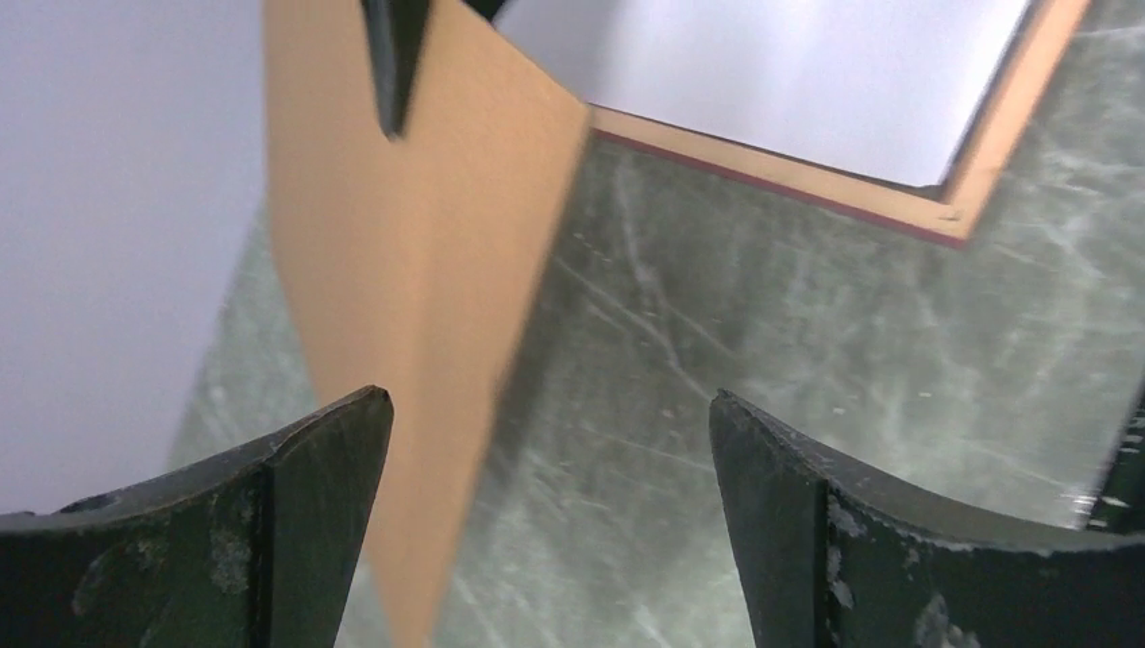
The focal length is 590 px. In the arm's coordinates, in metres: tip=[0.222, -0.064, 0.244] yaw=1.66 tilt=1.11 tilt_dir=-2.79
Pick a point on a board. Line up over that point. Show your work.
Board: pixel (404, 270)
Spot straight below the gripper: (740, 411)
Gap right in the picture ≈ -0.082 m
Gap up in the picture ≈ 0.049 m
Picture right, in the arm's axes = (cos(yaw), sin(yaw)) = (cos(1.66), sin(1.66)) = (-0.089, 0.996)
Picture up, in the arm's axes = (-sin(yaw), cos(yaw)) = (-0.996, -0.089)
Move = gap right * picture right + gap up * picture up = -0.082 * (-0.089, 0.996) + 0.049 * (-0.996, -0.089) = (-0.042, -0.086) m
Goal = tip + move = (0.222, -0.064) + (-0.042, -0.086) = (0.180, -0.150) m
Distance to move = sqrt((-0.042)^2 + (-0.086)^2) = 0.096 m
Lined up before the move (within 0.02 m)? 0.096 >= 0.02, so no
